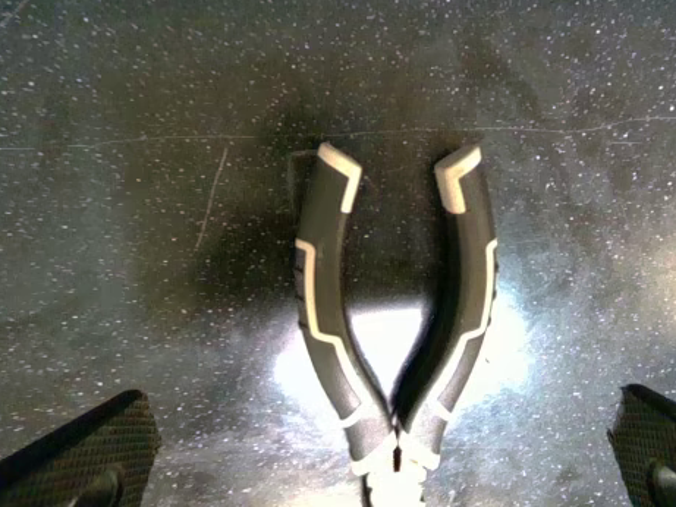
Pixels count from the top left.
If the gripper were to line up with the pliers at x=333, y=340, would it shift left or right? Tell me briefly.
Left, I think.
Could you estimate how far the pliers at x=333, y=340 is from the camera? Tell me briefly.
Its depth is about 13.0 centimeters.
